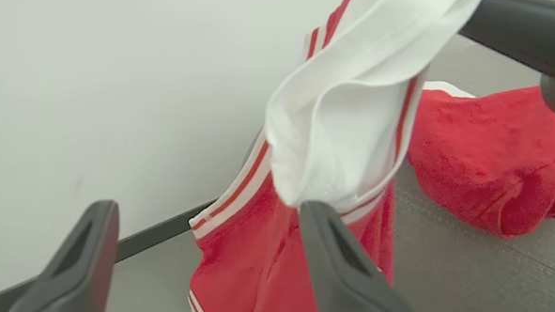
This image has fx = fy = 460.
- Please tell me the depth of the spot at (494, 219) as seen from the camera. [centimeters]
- approx. 42.1 centimetres
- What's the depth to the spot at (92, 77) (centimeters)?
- approx. 71.6 centimetres
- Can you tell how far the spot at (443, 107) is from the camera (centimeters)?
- approx. 48.4 centimetres
